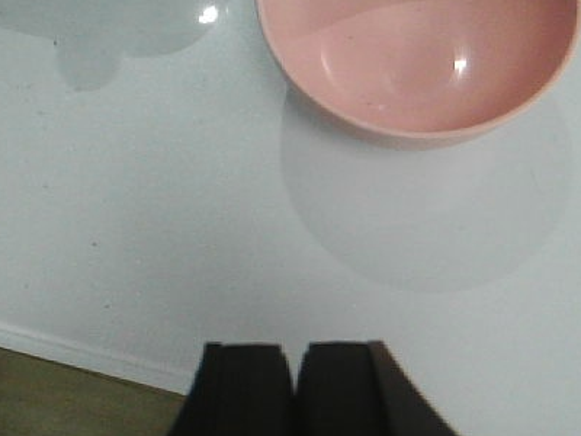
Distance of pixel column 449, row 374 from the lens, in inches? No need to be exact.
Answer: About 12 in from the camera.
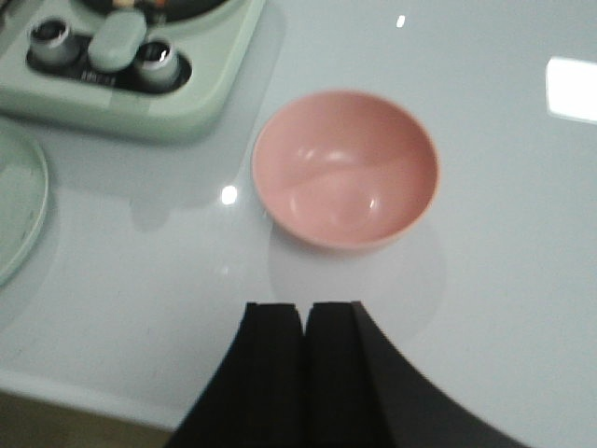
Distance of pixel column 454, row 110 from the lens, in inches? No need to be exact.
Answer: About 17 in from the camera.
